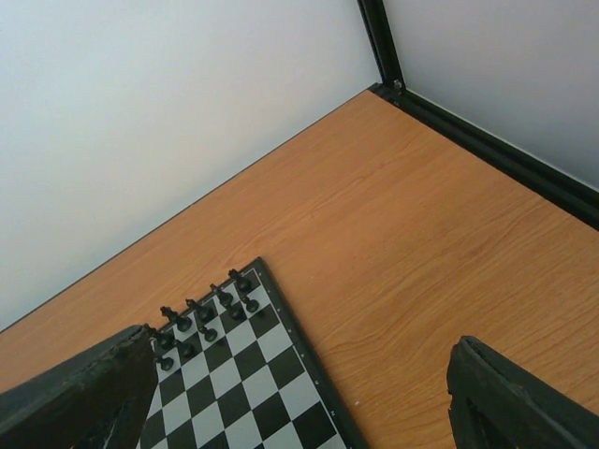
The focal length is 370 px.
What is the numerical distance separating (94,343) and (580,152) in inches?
26.57

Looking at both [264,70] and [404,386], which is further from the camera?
[264,70]

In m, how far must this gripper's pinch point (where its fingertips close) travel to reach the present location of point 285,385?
0.281

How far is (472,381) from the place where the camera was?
0.266 ft

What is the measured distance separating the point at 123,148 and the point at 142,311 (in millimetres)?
266

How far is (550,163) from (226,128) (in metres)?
0.484

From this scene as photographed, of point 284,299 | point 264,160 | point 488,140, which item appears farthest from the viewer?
point 264,160

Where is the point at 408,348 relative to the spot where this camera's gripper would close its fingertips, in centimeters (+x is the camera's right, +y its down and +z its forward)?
(9.9, 8.3, 24.1)

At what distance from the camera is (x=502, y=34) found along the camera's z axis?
0.399 metres

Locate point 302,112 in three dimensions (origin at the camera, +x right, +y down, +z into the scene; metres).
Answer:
(0.007, -0.202, 0.671)

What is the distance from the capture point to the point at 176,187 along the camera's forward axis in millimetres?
667

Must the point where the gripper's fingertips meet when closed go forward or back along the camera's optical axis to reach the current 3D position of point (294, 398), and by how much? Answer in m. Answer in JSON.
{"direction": "forward", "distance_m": 0.241}

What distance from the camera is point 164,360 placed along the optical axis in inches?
16.69

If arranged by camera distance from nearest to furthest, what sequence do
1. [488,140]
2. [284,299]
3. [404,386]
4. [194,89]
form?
[404,386] → [284,299] → [488,140] → [194,89]

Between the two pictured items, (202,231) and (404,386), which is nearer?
(404,386)

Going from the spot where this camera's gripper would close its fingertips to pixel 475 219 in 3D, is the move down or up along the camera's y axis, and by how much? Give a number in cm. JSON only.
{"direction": "up", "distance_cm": 3.6}

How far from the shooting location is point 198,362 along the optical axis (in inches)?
16.17

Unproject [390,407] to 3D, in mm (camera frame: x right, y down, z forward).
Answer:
(79, 158, 312)

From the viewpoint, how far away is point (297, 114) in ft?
2.192

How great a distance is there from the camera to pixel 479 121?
53.1cm

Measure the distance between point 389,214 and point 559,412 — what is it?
0.399m

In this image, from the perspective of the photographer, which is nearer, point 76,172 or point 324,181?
point 324,181

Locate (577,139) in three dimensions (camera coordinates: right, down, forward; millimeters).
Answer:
(299, -89, 388)

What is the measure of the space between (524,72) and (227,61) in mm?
411

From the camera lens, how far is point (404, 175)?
18.82 inches

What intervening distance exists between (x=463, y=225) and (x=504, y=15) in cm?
22.5

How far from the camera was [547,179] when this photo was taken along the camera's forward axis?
427 mm
